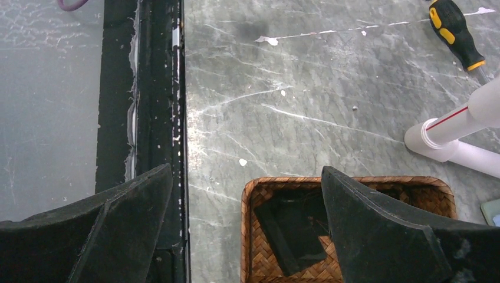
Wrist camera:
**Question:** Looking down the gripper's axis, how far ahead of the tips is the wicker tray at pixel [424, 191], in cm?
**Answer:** Approximately 4.6 cm

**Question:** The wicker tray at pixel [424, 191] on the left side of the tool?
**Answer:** No

